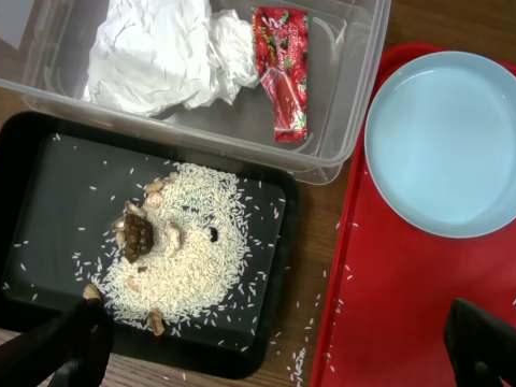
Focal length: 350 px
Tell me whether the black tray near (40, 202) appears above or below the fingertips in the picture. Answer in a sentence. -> The black tray near (40, 202) appears above the fingertips in the picture.
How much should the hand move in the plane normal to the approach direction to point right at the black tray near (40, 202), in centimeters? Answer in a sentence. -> The alignment correction needed for the black tray near (40, 202) in the end effector's frame is 23.1 centimeters to the left and 8.2 centimeters down.
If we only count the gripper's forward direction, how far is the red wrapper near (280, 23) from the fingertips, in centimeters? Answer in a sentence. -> The along-axis distance from the fingertips to the red wrapper near (280, 23) works out to 30.9 centimeters.
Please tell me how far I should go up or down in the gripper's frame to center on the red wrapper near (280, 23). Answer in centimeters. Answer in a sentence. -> For the arm to point straight at the red wrapper near (280, 23), its up/down shift in the end effector's frame is 7.3 centimeters up.
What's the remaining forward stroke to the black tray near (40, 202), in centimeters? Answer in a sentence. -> Counting only the direction the gripper points, the black tray near (40, 202) is ahead of the jaw tips by 22.5 centimeters.
